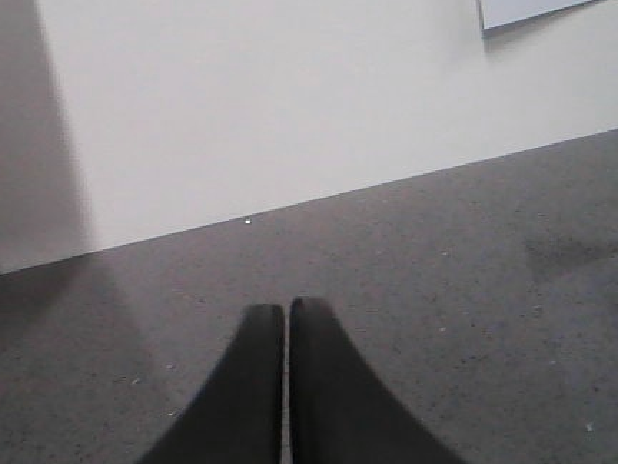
Report the depth value at the spot at column 45, row 393.
[1] 64.9 cm
[2] 44.6 cm
Answer: [2]
Which of the spot at column 479, row 291 and the spot at column 231, row 378 is at the front, depth-wise?
[1] the spot at column 231, row 378
[2] the spot at column 479, row 291
Answer: [1]
In terms of distance to the camera, which is greater: the spot at column 168, row 391 or the spot at column 334, row 195?
[1] the spot at column 334, row 195
[2] the spot at column 168, row 391
Answer: [1]
